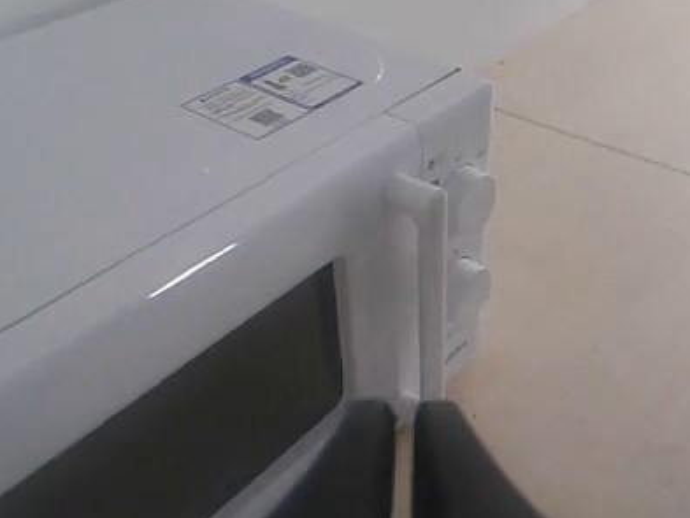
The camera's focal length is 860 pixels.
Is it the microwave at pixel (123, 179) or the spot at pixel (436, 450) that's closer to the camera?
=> The spot at pixel (436, 450).
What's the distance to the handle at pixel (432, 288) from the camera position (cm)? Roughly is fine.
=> About 46 centimeters.
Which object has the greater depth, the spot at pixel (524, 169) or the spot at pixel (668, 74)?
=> The spot at pixel (668, 74).
